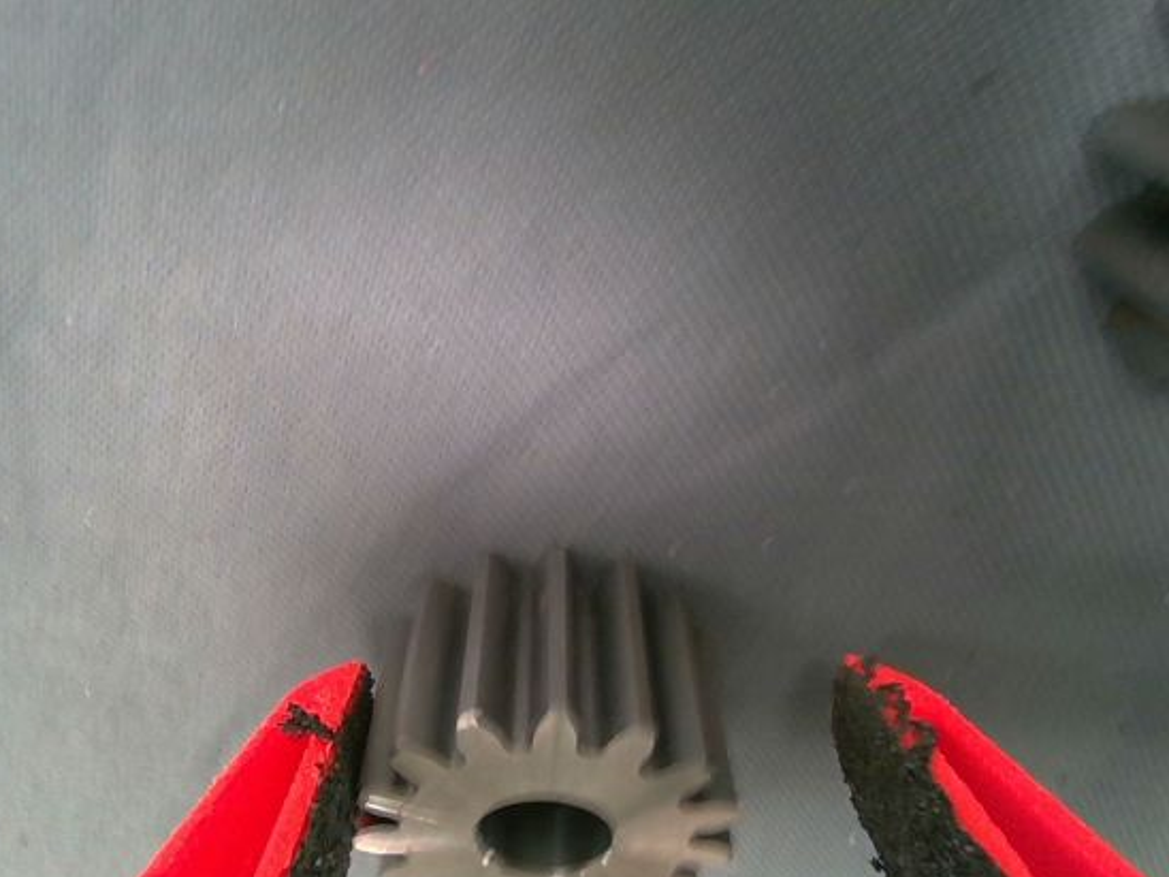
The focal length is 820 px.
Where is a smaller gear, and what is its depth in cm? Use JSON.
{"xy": [557, 786], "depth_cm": 7.8}
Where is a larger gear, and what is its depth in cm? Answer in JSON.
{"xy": [1159, 233], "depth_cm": 7.2}
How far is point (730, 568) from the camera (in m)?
0.097
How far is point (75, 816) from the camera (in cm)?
12.7
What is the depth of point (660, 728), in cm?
8.0
